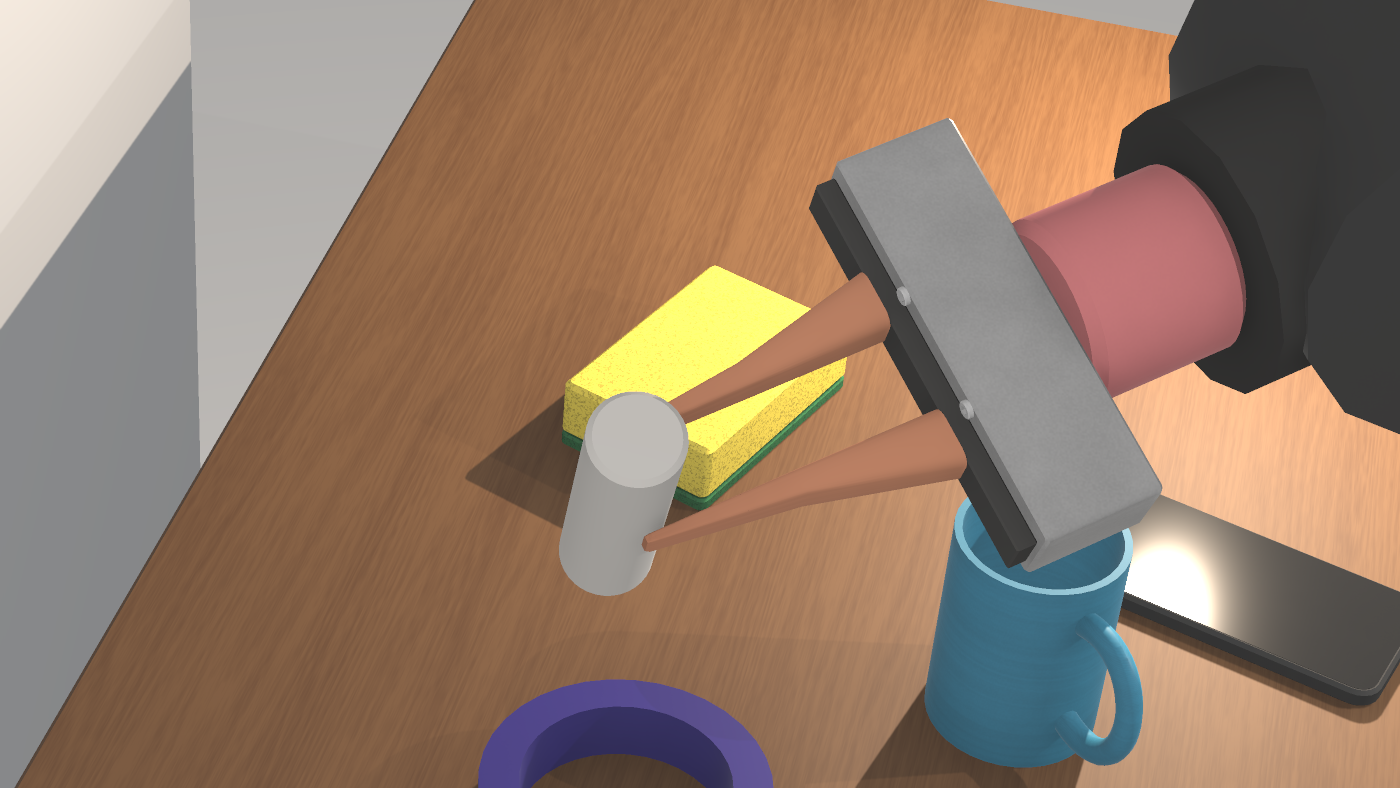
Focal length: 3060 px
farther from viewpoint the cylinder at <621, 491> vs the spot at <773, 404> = the spot at <773, 404>
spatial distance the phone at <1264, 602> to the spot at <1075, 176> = 0.3 meters
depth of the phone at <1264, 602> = 1.2 meters
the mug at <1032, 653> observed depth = 1.1 meters
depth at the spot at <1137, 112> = 1.5 meters
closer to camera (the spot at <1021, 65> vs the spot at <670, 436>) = the spot at <670, 436>
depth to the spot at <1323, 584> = 1.2 meters
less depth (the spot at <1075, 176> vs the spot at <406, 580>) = the spot at <406, 580>
